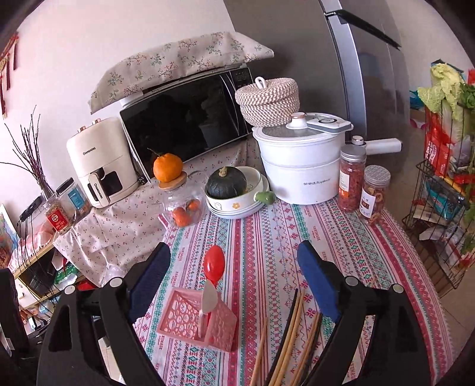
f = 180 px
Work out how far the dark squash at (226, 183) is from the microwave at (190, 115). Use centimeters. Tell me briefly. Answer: I get 26.2 cm.
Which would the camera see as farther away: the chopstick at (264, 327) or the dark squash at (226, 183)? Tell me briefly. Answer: The farther one is the dark squash.
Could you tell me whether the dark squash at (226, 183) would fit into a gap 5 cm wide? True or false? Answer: False.
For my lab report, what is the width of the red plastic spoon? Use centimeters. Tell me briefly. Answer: Roughly 2.4 cm.
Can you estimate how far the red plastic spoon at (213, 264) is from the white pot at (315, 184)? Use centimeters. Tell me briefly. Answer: That's roughly 29.1 cm.
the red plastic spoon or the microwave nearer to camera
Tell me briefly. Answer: the red plastic spoon
